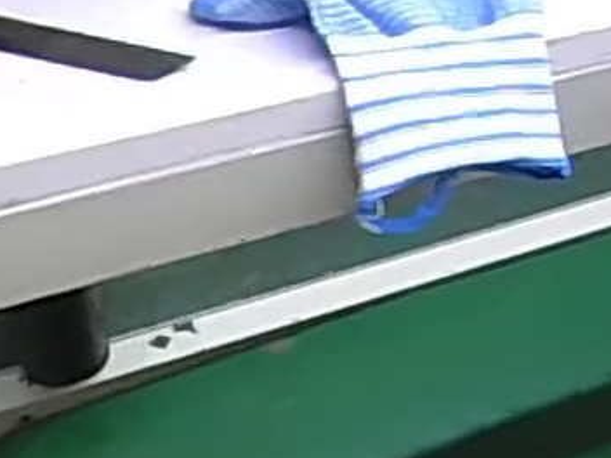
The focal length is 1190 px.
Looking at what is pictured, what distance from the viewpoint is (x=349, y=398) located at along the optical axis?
40.59 inches

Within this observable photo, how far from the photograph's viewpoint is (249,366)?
1.034m

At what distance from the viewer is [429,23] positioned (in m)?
0.422

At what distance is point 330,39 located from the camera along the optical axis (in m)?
0.412

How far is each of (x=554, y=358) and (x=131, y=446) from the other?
0.375m

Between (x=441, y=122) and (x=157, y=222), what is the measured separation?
4.33 inches

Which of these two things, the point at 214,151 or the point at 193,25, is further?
the point at 193,25

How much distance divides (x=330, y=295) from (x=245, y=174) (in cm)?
63.5

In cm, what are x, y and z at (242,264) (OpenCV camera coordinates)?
(-5.6, 3.1, 106.9)

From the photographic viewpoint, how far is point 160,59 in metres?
0.422

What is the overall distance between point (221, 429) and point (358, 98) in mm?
641

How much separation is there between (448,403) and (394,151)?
66.8 centimetres

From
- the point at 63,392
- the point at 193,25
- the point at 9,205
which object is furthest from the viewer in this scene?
the point at 63,392

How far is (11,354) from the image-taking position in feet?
3.314

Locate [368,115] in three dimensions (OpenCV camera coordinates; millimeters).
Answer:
(22, -39, 407)

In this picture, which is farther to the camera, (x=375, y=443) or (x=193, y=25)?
(x=375, y=443)

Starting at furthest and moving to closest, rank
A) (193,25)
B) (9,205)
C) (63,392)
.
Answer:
(63,392), (193,25), (9,205)

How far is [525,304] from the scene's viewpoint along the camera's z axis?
1057 mm

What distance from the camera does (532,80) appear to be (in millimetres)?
420

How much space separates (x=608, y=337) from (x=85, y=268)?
721 millimetres

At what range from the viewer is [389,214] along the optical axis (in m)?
0.414

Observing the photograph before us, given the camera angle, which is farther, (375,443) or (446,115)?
(375,443)

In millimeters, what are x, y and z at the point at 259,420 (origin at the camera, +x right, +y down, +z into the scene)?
(-38, 160, 1014)
